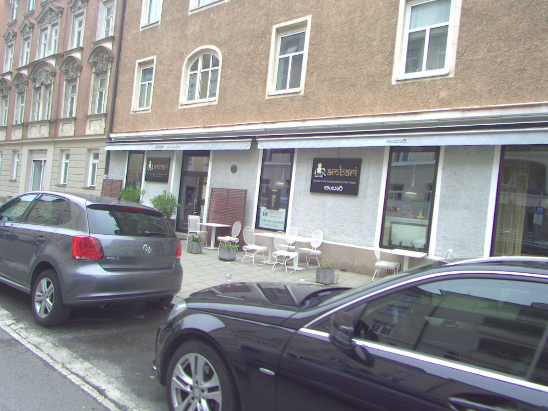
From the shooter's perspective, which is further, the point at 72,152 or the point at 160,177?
the point at 72,152

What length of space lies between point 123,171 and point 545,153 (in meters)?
14.4

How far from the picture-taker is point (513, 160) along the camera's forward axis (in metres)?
7.46

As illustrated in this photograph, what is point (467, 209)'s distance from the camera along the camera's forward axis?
7.26m

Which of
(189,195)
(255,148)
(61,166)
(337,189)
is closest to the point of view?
(337,189)

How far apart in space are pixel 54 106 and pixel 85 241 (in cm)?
1838

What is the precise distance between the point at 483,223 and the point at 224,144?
7.40 meters

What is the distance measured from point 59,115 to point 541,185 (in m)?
21.6

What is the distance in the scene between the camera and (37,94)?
65.2 ft

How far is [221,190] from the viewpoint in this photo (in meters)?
11.0

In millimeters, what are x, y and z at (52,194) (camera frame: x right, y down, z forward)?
(-11743, -572, 17905)

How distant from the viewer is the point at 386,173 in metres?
8.29

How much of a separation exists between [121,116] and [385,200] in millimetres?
12036

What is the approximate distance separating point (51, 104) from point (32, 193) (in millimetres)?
5350

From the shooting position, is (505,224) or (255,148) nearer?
(505,224)

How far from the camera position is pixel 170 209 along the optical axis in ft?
33.8

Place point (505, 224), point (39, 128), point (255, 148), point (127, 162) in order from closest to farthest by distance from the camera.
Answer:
1. point (505, 224)
2. point (255, 148)
3. point (127, 162)
4. point (39, 128)

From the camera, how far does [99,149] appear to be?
15.7 m

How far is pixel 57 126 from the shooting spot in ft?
59.3

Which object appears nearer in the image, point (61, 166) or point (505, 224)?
point (505, 224)

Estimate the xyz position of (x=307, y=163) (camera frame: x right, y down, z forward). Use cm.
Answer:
(93, -114, 952)

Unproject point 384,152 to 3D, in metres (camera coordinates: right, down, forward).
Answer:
(2.72, -1.24, 8.37)

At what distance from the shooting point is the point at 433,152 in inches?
318
